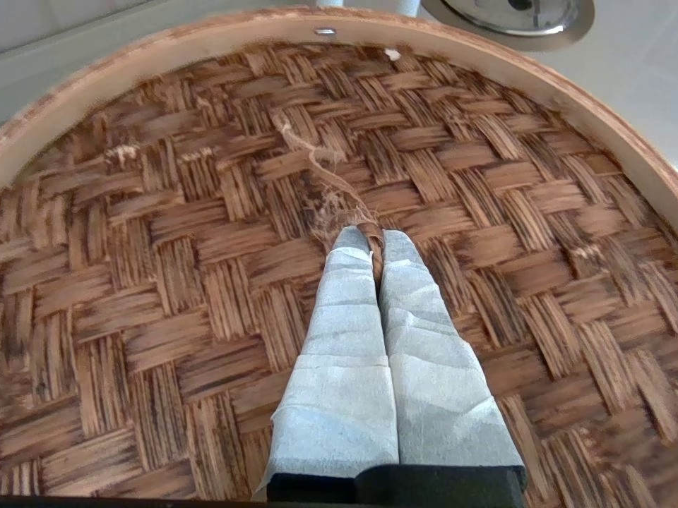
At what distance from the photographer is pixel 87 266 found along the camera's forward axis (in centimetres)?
14.9

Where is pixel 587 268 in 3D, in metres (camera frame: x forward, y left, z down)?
(0.151, -0.081, 0.005)

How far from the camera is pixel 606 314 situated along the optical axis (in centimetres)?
14.7

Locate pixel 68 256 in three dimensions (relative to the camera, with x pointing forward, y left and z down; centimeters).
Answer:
(15.0, 8.9, 0.1)

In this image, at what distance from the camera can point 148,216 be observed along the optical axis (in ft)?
0.515

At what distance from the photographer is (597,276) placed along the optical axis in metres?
0.151

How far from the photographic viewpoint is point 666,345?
0.145 meters

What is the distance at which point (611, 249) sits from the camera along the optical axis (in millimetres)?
156

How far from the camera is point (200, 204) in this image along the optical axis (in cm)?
16.1

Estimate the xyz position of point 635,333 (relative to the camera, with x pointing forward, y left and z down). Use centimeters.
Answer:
(14.6, -9.4, 2.5)

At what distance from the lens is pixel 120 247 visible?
5.97 inches

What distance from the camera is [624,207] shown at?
167 mm
